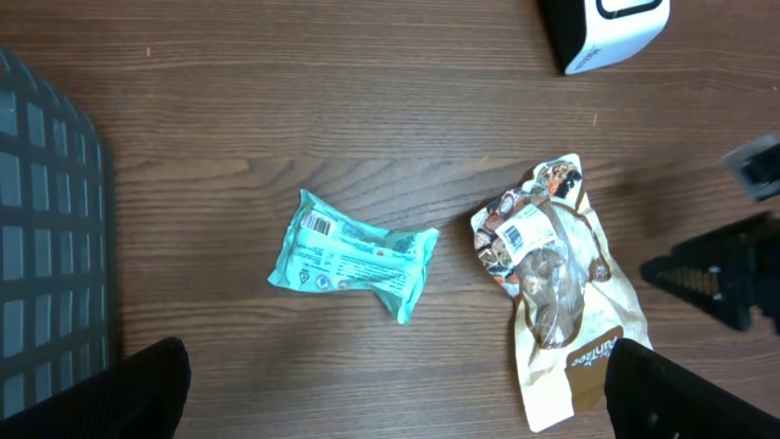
Distance from the claw tips to the teal packet is estimated at 236 millimeters.
To bring the tool in line with the label at pixel (527, 232), nudge it right.
From the viewpoint of this photo, the label at pixel (527, 232) is 346 millimeters away.
